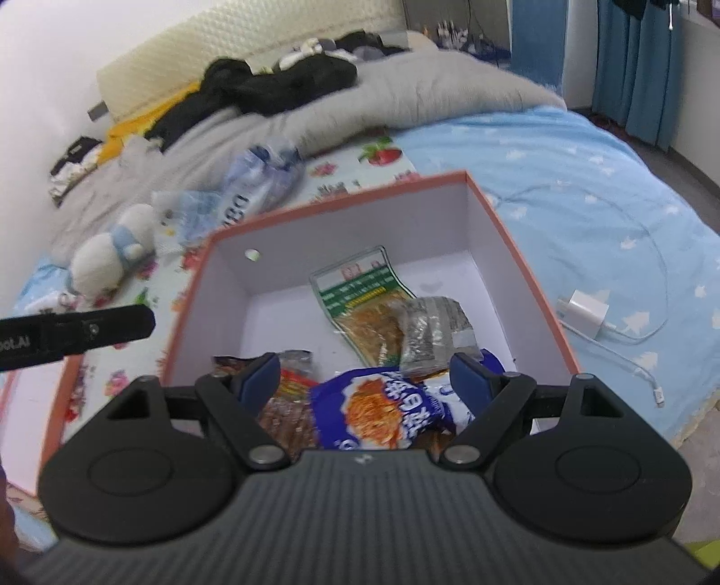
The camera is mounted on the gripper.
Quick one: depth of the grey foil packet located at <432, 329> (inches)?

11.4 inches.

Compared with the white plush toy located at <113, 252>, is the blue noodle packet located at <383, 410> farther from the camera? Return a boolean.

False

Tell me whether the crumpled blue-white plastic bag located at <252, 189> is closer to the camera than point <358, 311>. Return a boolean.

False

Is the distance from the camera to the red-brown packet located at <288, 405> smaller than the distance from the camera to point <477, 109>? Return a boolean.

True

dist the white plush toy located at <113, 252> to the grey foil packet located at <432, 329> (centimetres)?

56.7 centimetres.

